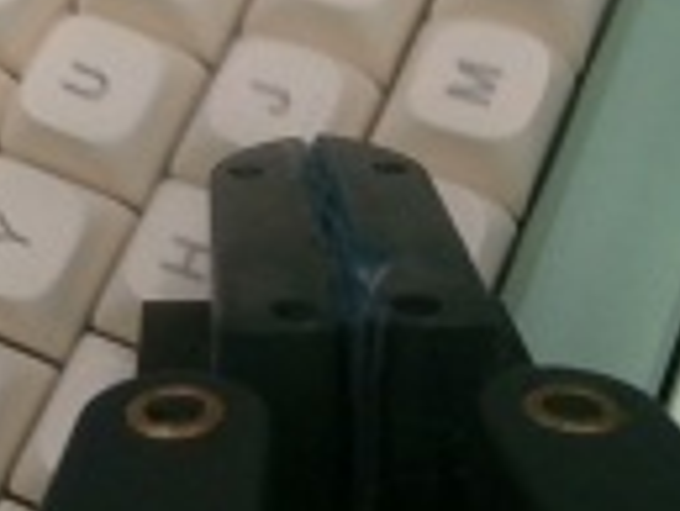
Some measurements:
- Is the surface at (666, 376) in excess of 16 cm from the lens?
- No
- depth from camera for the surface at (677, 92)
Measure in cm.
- Looks like 11.9 cm.
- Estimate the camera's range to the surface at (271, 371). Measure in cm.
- Close to 8.3 cm.
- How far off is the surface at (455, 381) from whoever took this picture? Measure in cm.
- The depth is 8.5 cm.
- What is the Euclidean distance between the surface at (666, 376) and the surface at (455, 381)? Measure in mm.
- About 41 mm, straight-line.
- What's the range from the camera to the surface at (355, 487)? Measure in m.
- Somewhere near 0.086 m.
